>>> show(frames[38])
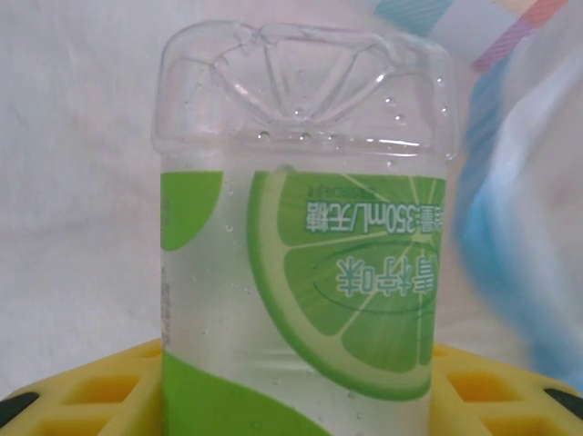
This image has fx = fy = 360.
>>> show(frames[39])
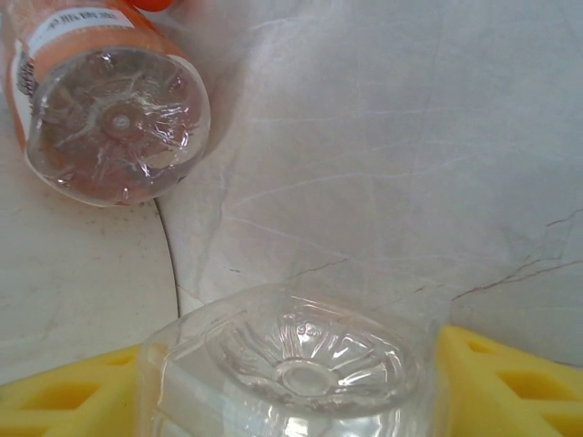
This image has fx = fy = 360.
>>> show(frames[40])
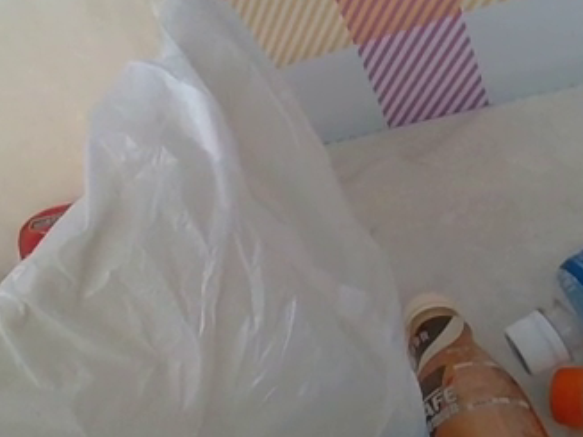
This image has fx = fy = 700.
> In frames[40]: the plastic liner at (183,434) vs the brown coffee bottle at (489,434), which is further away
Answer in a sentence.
I think the brown coffee bottle.
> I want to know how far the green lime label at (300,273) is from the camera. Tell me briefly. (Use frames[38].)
60 mm from the camera.
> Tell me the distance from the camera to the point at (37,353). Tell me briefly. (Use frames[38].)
Roughly 236 mm.
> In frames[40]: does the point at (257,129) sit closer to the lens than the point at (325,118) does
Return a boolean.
true
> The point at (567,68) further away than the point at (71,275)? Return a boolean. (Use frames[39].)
false
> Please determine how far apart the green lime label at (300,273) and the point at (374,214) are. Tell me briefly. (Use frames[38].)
About 16 mm, straight-line.
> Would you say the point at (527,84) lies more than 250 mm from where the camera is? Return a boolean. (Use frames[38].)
false
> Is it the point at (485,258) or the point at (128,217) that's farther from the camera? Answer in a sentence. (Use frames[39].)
The farther one is the point at (128,217).
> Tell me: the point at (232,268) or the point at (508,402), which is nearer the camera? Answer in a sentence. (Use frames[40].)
Pretty sure it's the point at (232,268).
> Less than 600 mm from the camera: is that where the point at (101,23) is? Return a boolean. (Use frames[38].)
true
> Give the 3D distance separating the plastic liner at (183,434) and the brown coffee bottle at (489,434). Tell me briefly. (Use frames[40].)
Best guess: 227 mm.
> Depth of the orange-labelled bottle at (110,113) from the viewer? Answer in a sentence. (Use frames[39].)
I'd say 104 mm.
